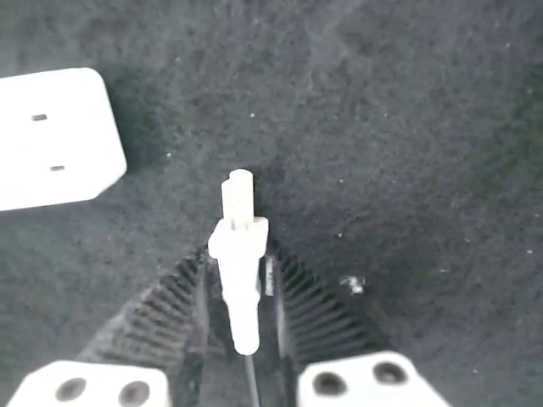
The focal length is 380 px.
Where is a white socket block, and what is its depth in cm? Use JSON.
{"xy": [52, 141], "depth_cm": 8.7}
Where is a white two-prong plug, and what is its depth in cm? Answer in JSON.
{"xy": [238, 230], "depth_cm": 10.8}
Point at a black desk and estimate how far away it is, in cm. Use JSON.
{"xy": [407, 128], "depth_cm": 10.5}
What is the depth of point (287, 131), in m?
0.105
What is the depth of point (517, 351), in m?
0.129
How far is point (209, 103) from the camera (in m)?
0.103
